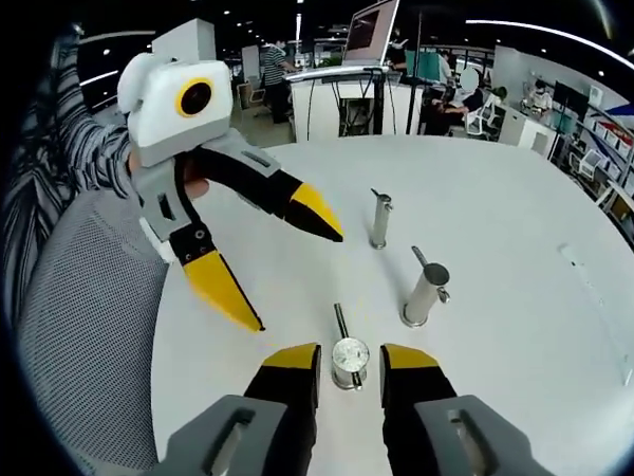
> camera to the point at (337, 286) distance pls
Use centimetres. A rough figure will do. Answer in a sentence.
The distance between the lens and the point at (337, 286) is 21 cm.
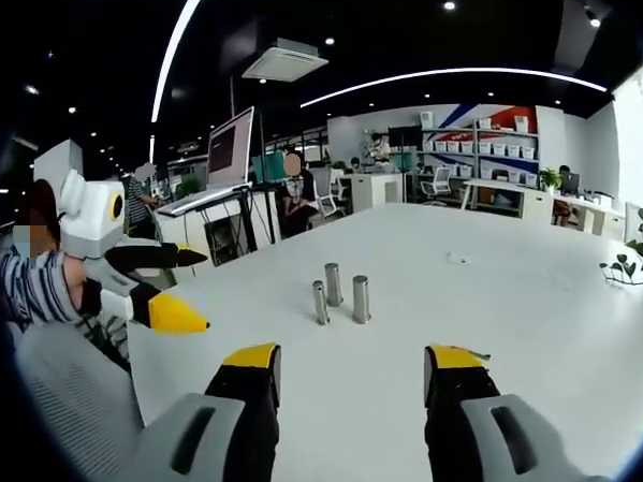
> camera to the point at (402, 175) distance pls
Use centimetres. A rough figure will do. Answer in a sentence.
The distance between the lens and the point at (402, 175) is 376 cm.
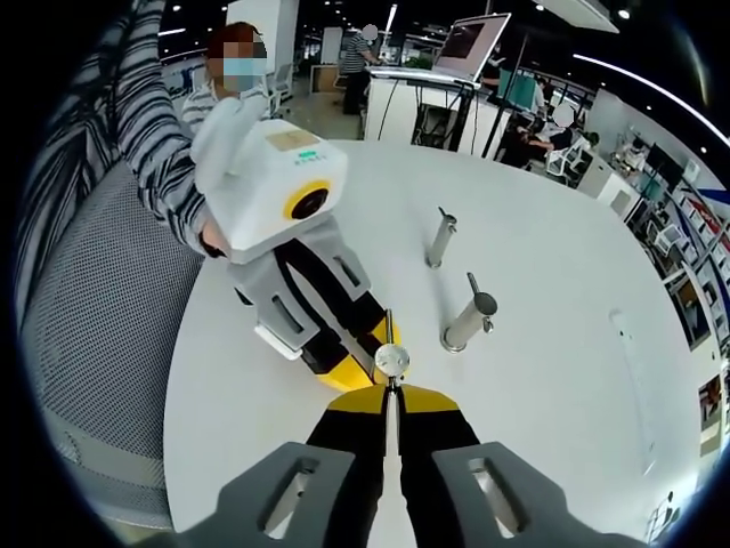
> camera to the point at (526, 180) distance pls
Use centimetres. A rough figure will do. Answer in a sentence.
The distance between the lens and the point at (526, 180) is 48 cm.
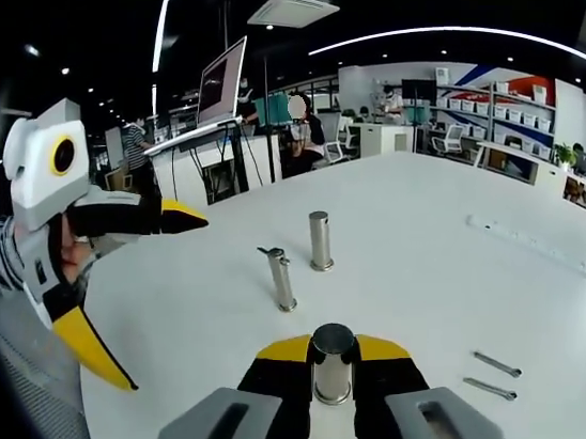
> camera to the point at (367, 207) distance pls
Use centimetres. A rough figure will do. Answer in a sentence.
The distance between the lens and the point at (367, 207) is 38 cm.
